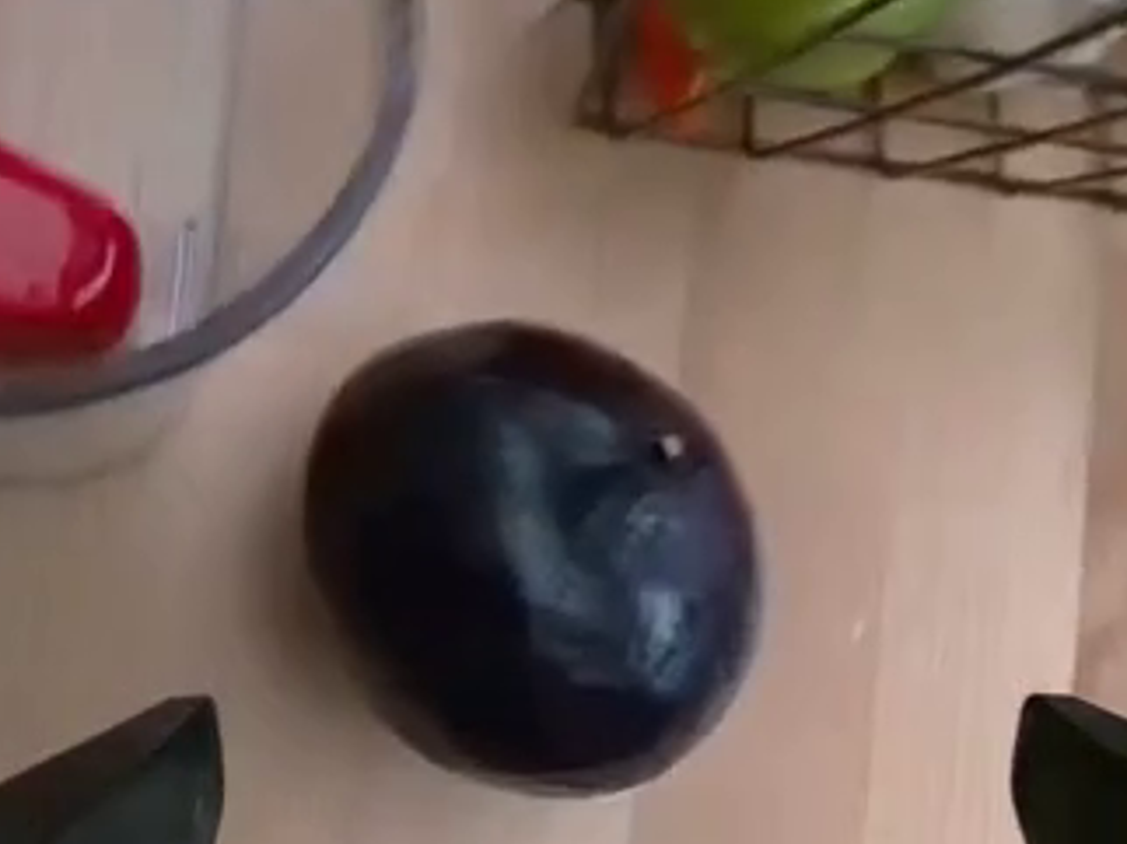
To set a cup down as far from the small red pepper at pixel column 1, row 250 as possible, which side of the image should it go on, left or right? right
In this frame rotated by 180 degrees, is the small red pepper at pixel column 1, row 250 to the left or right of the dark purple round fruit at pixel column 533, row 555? right
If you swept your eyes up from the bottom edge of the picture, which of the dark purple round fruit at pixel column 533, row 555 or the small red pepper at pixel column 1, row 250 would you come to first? the dark purple round fruit
